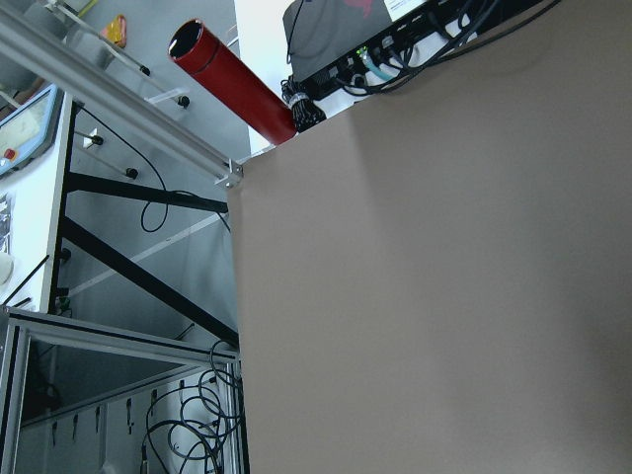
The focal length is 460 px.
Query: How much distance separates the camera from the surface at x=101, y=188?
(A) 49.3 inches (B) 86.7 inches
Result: (A)
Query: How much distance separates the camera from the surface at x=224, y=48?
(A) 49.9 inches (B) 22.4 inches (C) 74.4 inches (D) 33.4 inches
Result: (B)
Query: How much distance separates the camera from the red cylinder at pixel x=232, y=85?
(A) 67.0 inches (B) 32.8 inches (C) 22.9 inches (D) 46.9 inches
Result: (C)
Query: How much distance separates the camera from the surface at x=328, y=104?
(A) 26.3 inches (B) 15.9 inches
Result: (A)
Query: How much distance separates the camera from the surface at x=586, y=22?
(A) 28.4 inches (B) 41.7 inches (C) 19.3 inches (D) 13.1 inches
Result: (C)
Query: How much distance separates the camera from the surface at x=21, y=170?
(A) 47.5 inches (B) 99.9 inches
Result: (A)
